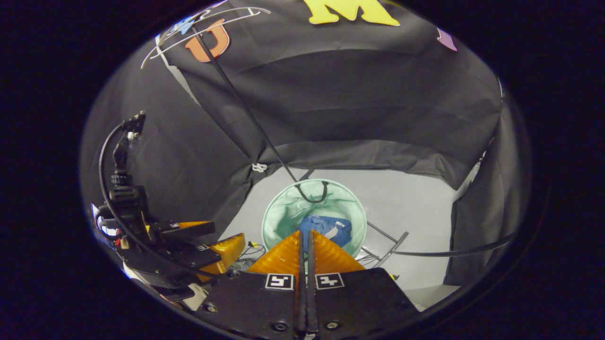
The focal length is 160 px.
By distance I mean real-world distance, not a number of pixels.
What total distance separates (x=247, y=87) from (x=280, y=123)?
0.977ft

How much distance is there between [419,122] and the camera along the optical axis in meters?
0.586

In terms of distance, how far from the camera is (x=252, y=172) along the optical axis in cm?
123.5

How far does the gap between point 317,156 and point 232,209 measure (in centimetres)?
93.1

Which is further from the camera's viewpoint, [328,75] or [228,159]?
[228,159]

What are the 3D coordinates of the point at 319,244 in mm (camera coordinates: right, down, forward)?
(13, 67, 114)

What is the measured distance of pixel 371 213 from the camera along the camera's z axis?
0.750 meters

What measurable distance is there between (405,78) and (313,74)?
396 millimetres

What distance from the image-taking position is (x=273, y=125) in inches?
31.66

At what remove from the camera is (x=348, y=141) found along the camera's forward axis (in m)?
0.882

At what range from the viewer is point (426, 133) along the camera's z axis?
24.76 inches

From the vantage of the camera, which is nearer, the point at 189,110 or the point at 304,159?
the point at 189,110

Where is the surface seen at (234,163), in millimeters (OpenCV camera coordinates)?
(-533, -92, 1077)

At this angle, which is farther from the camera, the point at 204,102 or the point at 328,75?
the point at 204,102

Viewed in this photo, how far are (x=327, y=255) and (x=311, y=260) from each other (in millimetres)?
14

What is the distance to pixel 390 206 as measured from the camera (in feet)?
2.371

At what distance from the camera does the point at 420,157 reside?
73.4 cm
